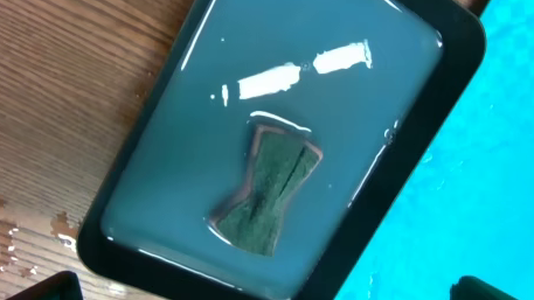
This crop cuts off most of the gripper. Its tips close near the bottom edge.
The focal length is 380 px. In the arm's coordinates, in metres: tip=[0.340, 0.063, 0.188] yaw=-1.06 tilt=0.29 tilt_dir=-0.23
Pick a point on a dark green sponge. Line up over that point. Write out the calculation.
Dark green sponge: at (265, 192)
Spot straight below the gripper: (214, 143)
Offset right in the picture ~ 0.034 m
Offset up in the picture ~ -0.032 m
Picture right, in the arm's axes = (cos(yaw), sin(yaw)) = (cos(-1.06), sin(-1.06)) = (0.489, -0.872)
Picture up, in the arm's axes = (-sin(yaw), cos(yaw)) = (0.872, 0.489)
Move = offset right * picture right + offset up * picture up = 0.034 * (0.489, -0.872) + (-0.032) * (0.872, 0.489) = (-0.011, -0.045) m
Goal = tip + move = (0.340, 0.063) + (-0.011, -0.045) = (0.329, 0.018) m
Distance to move = sqrt((-0.011)**2 + (-0.045)**2) = 0.046 m
Lined up before moving (within 0.02 m)? 0.046 >= 0.02, so no
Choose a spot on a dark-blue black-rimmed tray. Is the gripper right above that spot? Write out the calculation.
Dark-blue black-rimmed tray: at (277, 123)
Spot straight below the gripper: (214, 143)
Offset right in the picture ~ 0.046 m
Offset up in the picture ~ 0.014 m
Picture right, in the arm's axes = (cos(yaw), sin(yaw)) = (cos(-1.06), sin(-1.06)) = (0.489, -0.872)
Picture up, in the arm's axes = (-sin(yaw), cos(yaw)) = (0.872, 0.489)
Move = offset right * picture right + offset up * picture up = 0.046 * (0.489, -0.872) + 0.014 * (0.872, 0.489) = (0.035, -0.033) m
Goal = tip + move = (0.340, 0.063) + (0.035, -0.033) = (0.375, 0.030) m
Distance to move = sqrt(0.035**2 + (-0.033)**2) = 0.048 m
Lined up (within 0.02 m)? 0.048 >= 0.02, so no
